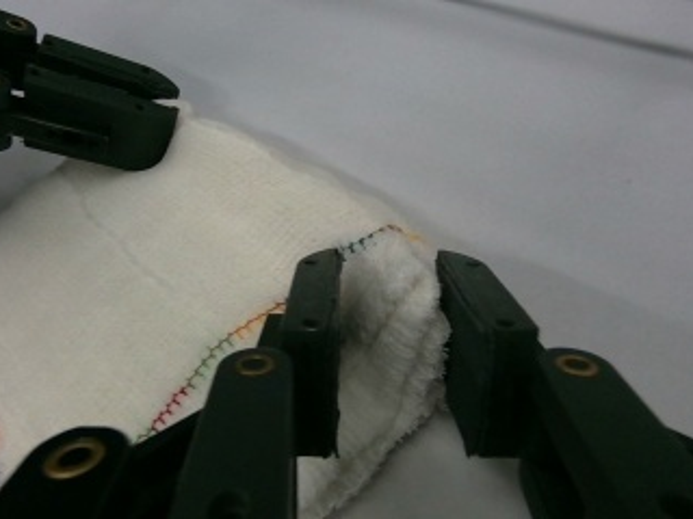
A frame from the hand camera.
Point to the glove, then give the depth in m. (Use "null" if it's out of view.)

null

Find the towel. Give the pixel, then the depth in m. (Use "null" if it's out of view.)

(107, 282), 0.118 m

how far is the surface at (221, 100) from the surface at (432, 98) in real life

0.078 m

